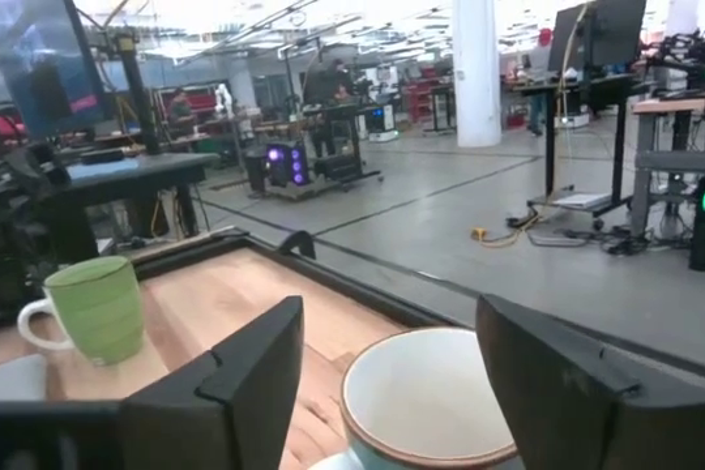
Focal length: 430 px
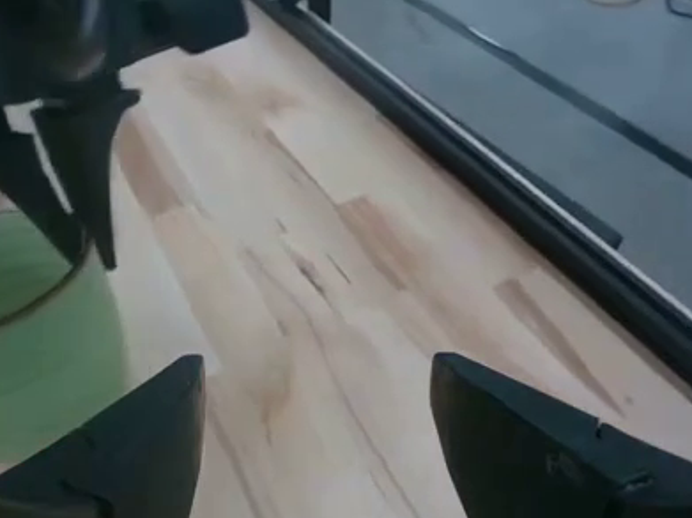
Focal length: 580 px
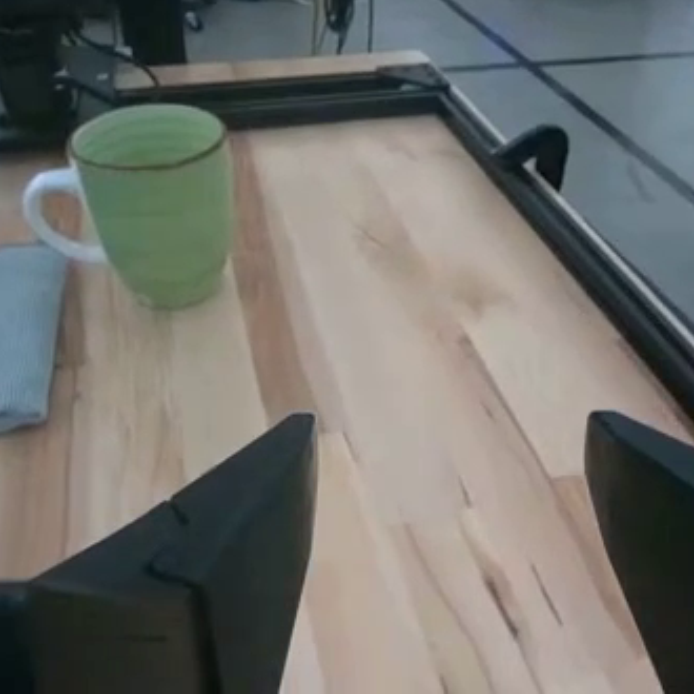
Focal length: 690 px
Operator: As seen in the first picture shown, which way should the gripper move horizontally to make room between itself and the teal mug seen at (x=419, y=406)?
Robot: left
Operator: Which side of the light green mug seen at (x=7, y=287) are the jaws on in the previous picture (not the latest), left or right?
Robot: right
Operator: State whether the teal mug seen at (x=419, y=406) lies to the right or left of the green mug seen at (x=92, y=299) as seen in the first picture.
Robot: right
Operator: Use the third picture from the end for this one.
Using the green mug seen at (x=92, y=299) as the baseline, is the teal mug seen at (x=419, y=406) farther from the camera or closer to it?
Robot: closer
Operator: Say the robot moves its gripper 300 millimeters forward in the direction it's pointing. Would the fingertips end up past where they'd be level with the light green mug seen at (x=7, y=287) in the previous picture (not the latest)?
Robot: yes
